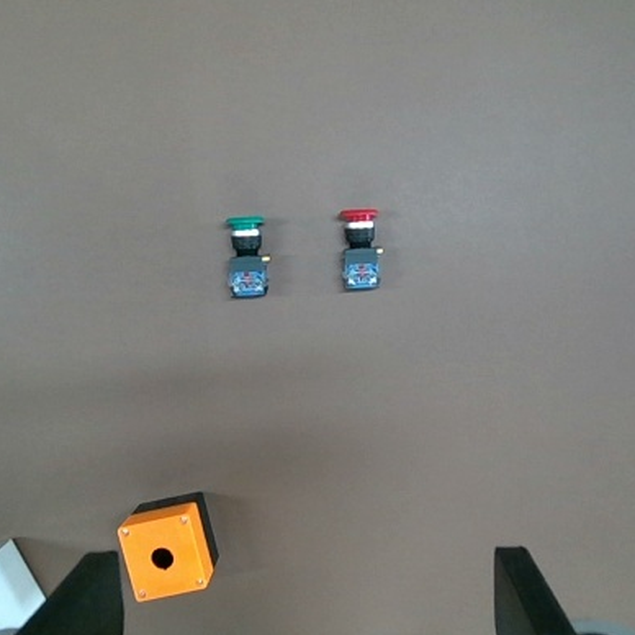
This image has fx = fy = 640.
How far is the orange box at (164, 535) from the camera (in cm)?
62.6
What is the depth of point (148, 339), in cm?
65.7
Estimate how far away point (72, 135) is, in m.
0.633
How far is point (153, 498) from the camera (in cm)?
67.5
